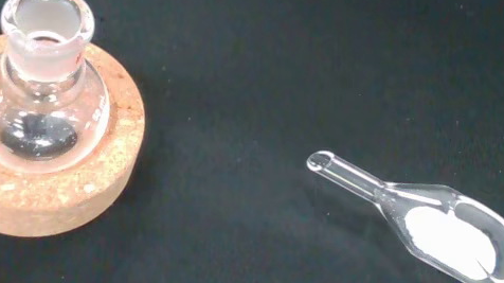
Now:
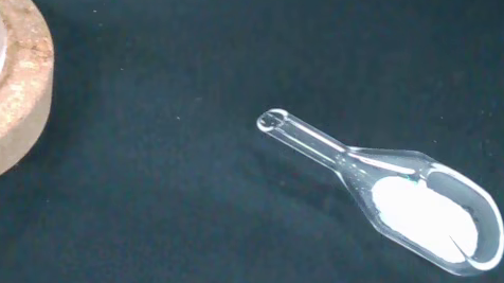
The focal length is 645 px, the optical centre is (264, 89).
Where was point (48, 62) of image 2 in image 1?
[141, 119]
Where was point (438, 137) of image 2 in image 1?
[458, 169]
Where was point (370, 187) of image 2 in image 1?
[403, 216]
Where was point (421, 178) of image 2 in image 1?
[450, 209]
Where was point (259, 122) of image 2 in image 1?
[309, 162]
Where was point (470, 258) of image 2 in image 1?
[491, 275]
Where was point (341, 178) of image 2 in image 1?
[380, 209]
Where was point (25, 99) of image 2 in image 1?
[127, 152]
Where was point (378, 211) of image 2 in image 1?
[411, 237]
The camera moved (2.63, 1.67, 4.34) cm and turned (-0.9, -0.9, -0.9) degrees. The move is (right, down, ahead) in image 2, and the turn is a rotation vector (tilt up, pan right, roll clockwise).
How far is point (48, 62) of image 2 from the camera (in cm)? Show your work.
In image 1: (141, 119)
Lens distortion: small
Without the rotation = (141, 119) rotated by (0.9, 0.9, 0.9) degrees = (151, 107)
Shift in x = 151 − 48 = 103 px
Pixels from centre = 151 − 264 = -113 px
Depth = (focal length × move right − pixels from centre × move ahead) ÷ shift = (645 × 2.63 − (-113) × 4.34) ÷ 103 = (1696.35 − (-490.42)) ÷ 103 = 2186.77 ÷ 103 = 21.2 cm
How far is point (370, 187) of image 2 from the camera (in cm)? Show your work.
In image 1: (403, 216)
Lens distortion: small
Without the rotation = (403, 216) rotated by (0.9, 0.9, 0.9) degrees = (411, 208)
Shift in x = 411 − 370 = 41 px
Pixels from centre = 411 − 264 = 147 px
Depth = (focal length × move right − pixels from centre × move ahead) ÷ shift = (645 × 2.63 − 147 × 4.34) ÷ 41 = (1696.35 − 637.98) ÷ 41 = 1058.37 ÷ 41 = 25.8 cm
